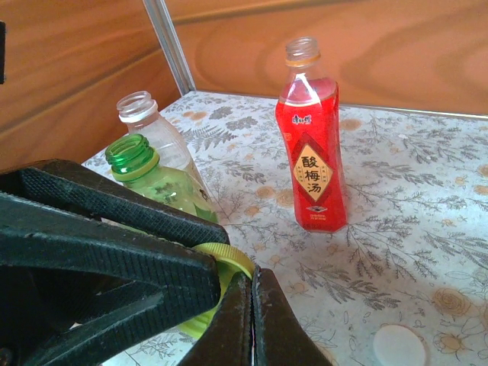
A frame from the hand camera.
Q: How wide does the red bottle at [307, 108] measure?
A: About 2.0 inches.
Q: Estimate depth: the round yellow-green plastic cap.
A: About 3.5 inches.
Q: What's the distance from my viewpoint to the red bottle at [307, 108]?
A: About 10.1 inches.
